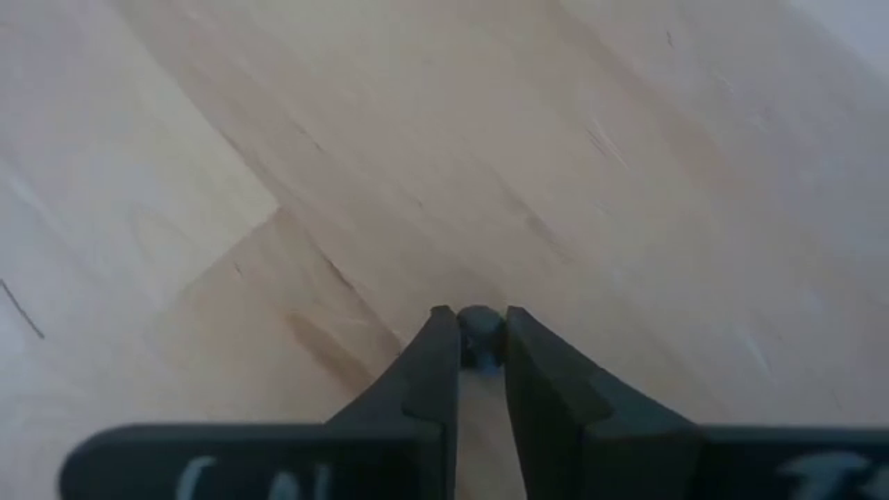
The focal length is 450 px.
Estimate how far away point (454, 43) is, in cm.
12.4
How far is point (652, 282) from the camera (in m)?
0.11
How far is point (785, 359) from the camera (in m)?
0.11
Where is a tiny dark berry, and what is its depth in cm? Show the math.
Position in the image: (478, 322)
Opposite edges: (480, 306), (486, 373)
Apparent size = √((486 − 480)² + (373 − 306)²) = 67 px
True size ≈ 1.6 cm
Depth = focal length × true size ÷ apparent size = 450 × 1.6 ÷ 67 = 10.7 cm
